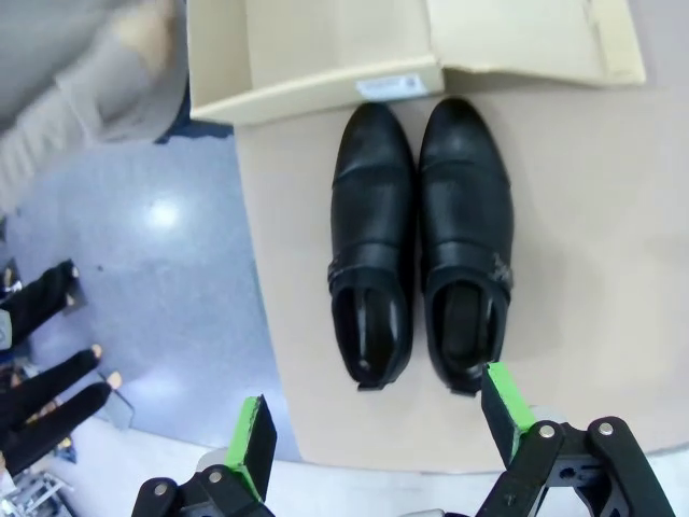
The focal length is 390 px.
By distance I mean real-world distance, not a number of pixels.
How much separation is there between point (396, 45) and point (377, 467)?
1.725 feet

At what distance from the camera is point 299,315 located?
463mm

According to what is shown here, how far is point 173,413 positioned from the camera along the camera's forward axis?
189.8 cm

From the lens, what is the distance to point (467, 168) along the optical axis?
33.1 cm

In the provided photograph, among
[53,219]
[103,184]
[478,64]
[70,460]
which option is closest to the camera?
[478,64]

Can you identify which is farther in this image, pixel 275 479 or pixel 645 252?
pixel 275 479

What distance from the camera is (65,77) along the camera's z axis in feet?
1.050

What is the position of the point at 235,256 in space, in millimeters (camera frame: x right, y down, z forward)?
(-446, -34, 1517)

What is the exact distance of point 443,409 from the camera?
44.5 cm

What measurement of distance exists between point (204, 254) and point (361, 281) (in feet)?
4.522

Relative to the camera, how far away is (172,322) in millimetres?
1715

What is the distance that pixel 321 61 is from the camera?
0.381 metres

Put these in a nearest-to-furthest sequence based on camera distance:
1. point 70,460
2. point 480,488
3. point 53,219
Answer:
1. point 480,488
2. point 53,219
3. point 70,460

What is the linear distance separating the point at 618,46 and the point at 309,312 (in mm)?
453

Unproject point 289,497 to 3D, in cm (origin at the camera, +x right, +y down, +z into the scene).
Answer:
(-28.9, 115.1, 169.7)

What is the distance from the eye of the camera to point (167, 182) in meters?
1.520

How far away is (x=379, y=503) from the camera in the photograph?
1586mm

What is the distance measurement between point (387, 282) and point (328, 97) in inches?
6.73

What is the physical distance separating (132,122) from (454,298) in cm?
50.3

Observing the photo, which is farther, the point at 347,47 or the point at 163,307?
the point at 163,307

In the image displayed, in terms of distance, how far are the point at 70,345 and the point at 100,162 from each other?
126.0 centimetres

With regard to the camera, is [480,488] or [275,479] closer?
[480,488]

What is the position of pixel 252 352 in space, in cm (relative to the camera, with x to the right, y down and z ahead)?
(-40.5, 37.4, 161.6)
